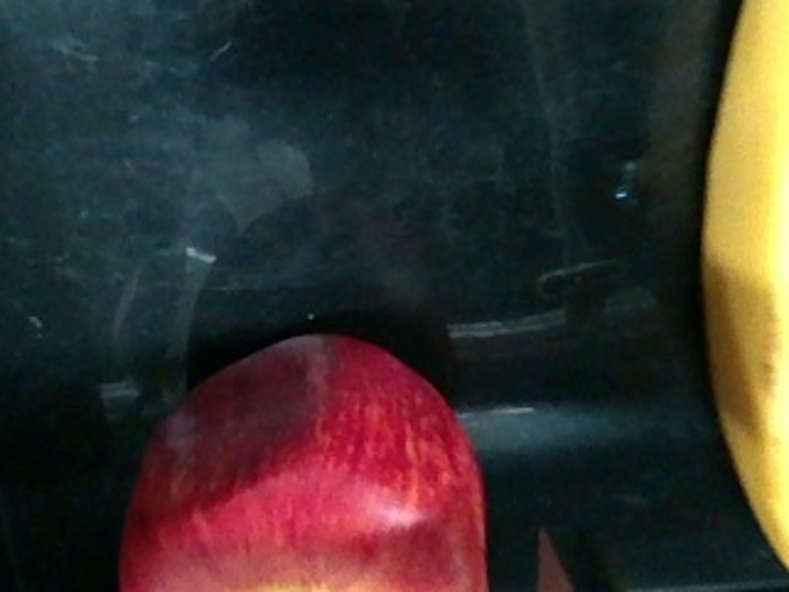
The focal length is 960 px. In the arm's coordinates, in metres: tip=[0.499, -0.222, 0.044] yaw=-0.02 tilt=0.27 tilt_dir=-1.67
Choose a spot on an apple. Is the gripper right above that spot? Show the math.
Apple: pixel (303, 549)
Going straight down, the gripper lands at: (265, 549)
Error right in the image ≈ 0.008 m
Error up in the image ≈ 0.008 m
Image right, in the arm's axes = (cos(yaw), sin(yaw)) = (cos(-0.02), sin(-0.02)) = (1.000, -0.020)
Image up, in the arm's axes = (-sin(yaw), cos(yaw)) = (0.020, 1.000)
Move = error right × image right + error up × image up = 0.008 × (1.000, -0.020) + 0.008 × (0.020, 1.000) = (0.008, 0.008) m
Goal = tip + move = (0.499, -0.222) + (0.008, 0.008) = (0.507, -0.214) m
Distance to move = √(0.008² + 0.008²) = 0.011 m
Lined up (within 0.02 m)? 0.011 < 0.02, so yes
